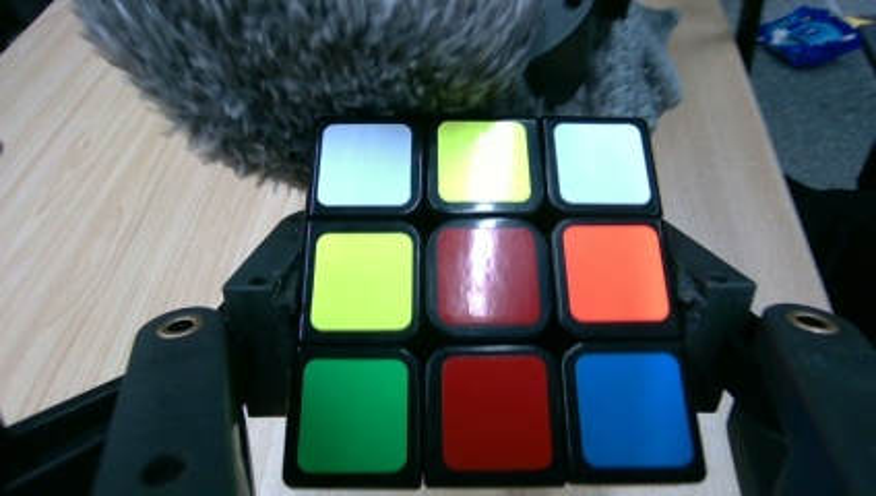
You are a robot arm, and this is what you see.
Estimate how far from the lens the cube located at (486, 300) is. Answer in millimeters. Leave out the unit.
73
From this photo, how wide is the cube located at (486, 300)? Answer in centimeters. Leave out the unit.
2.0
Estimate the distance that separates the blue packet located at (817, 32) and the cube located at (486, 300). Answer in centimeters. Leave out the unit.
158.4
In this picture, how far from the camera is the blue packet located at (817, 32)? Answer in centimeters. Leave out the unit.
117.0
